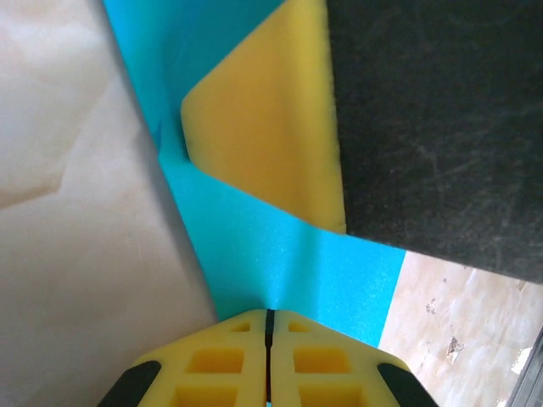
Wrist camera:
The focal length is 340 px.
Prompt: What lateral and vertical jog brings the TCP onto the line toward the cyan-blue paper sheet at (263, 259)? [centimetres] Leave out the unit. Use signs: + is right and down.
Response: -0.2, -1.8

Prompt: How far is the cyan-blue paper sheet beyond where the jaws currently end, along the gripper axis? [centimetres] Leave out the unit.
Response: 0.7

